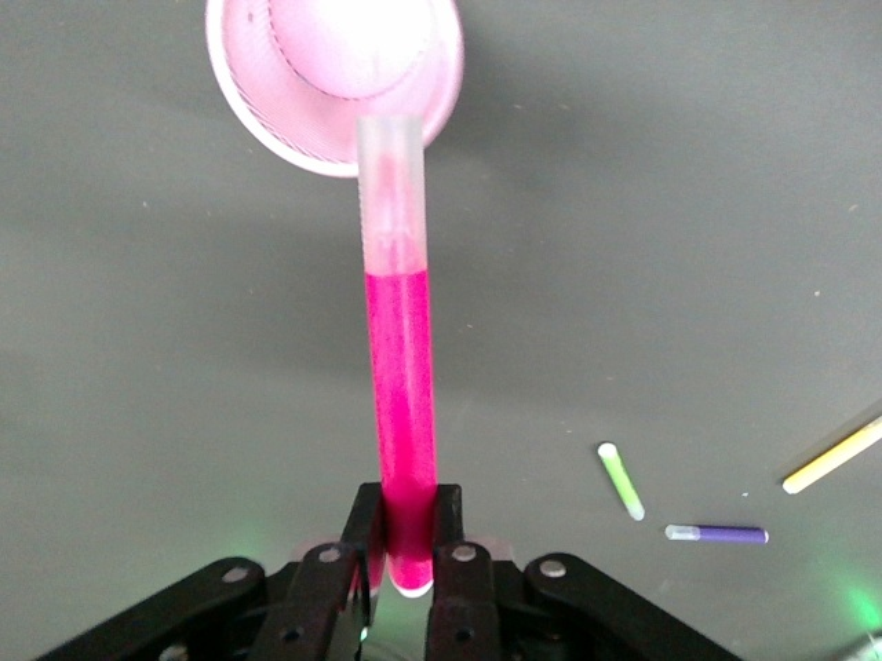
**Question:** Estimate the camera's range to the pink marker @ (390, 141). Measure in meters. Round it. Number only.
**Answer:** 0.11

